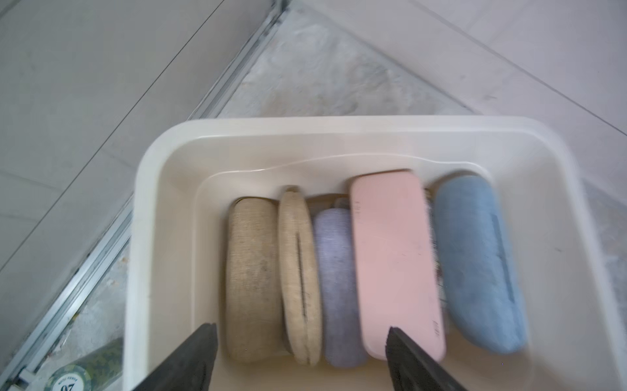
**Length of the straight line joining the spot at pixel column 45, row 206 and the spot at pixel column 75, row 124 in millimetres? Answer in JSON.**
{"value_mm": 94}

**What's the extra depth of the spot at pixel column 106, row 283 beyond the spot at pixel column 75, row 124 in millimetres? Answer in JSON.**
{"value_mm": 38}

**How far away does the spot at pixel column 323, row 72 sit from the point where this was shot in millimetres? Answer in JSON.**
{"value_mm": 371}

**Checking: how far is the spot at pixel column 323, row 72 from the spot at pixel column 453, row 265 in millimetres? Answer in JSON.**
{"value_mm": 320}

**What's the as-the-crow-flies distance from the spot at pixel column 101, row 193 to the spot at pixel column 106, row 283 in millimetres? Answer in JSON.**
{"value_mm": 109}

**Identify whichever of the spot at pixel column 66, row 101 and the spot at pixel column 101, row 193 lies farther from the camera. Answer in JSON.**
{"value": "spot at pixel column 101, row 193"}

